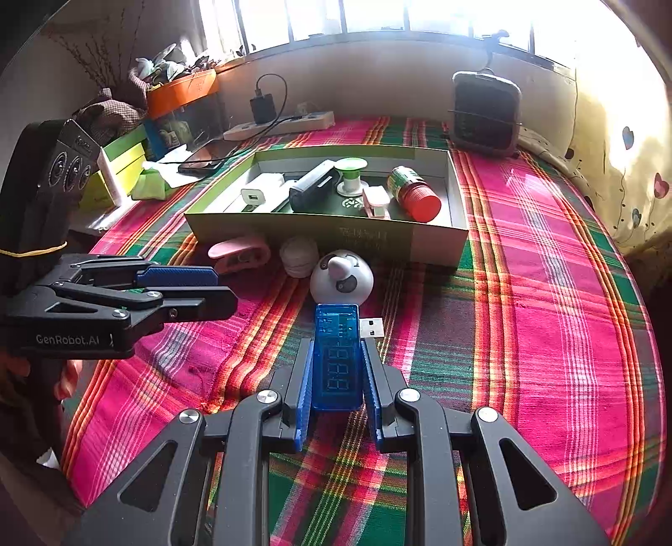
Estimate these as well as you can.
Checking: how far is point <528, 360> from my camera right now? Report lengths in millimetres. About 119 mm from the camera.
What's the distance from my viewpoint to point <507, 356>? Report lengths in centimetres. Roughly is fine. 12 cm, roughly.
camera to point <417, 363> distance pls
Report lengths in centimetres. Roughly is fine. Estimated at 13 cm.
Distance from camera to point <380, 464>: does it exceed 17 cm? no
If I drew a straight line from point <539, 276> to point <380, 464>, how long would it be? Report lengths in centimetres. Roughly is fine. I get 18 cm.
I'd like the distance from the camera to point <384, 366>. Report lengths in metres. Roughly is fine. 0.10 m.
